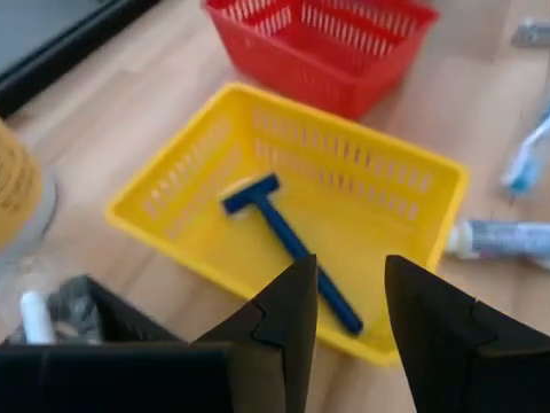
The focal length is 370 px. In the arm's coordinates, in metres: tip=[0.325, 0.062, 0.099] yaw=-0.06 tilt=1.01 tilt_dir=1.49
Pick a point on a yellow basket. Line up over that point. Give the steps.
Yellow basket: at (366, 200)
Spot straight below the gripper: (341, 333)
Offset right in the image ≈ 0.023 m
Offset up in the image ≈ 0.102 m
Image right, in the arm's axes = (cos(yaw), sin(yaw)) = (cos(-0.06), sin(-0.06)) = (0.998, -0.060)
Image up, in the arm's axes = (-sin(yaw), cos(yaw)) = (0.060, 0.998)
Move = offset right * image right + offset up * image up = 0.023 * (0.998, -0.060) + 0.102 * (0.060, 0.998) = (0.029, 0.100) m
Target = tip + move = (0.325, 0.062) + (0.029, 0.100) = (0.354, 0.162) m
Length of the move = sqrt(0.029^2 + 0.100^2) = 0.104 m
Lined up already (within 0.02 m)? 0.104 >= 0.02, so no
